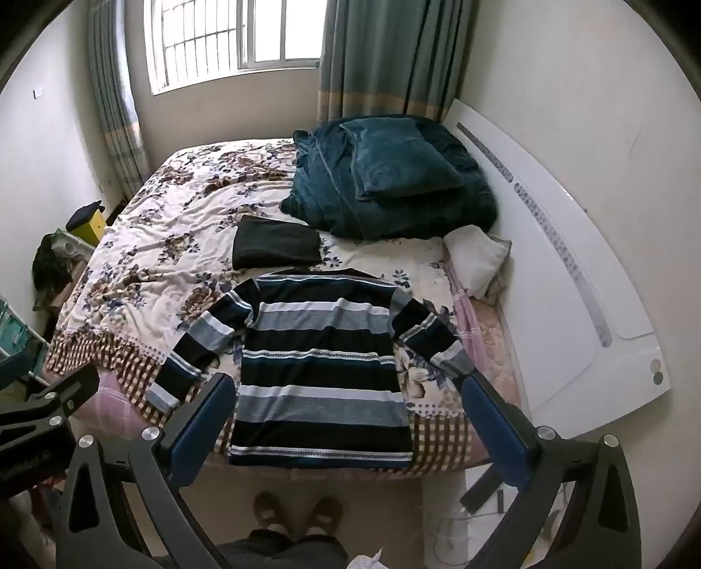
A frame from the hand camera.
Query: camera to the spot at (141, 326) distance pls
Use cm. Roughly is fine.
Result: 71
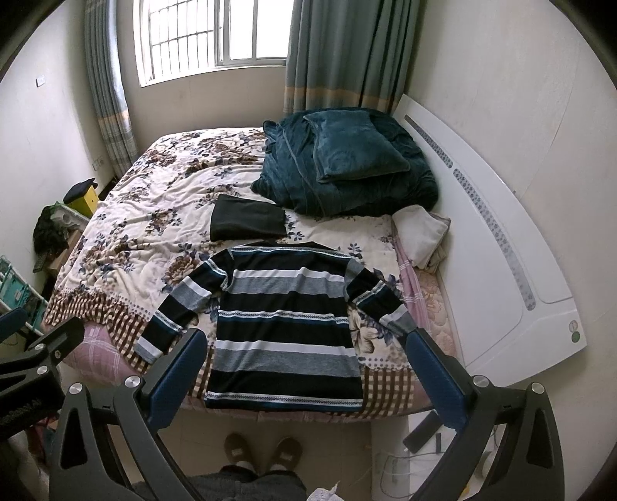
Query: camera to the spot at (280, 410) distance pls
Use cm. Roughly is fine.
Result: 57
